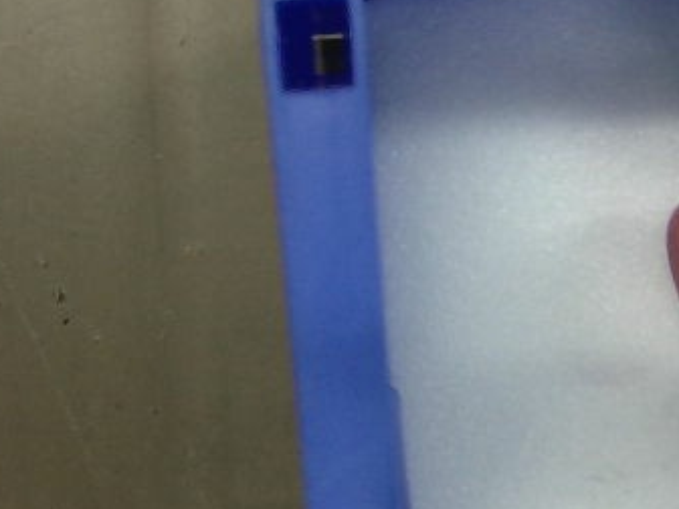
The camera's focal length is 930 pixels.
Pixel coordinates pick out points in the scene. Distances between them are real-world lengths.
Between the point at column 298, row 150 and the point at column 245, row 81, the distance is 5.1 in.
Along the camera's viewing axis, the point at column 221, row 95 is 9.1 in out.
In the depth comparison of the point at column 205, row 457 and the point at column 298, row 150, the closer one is the point at column 298, row 150.
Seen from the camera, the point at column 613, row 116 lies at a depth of 8.5 in.
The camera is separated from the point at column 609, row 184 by 8.6 in.
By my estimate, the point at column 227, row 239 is 9.4 in from the camera.
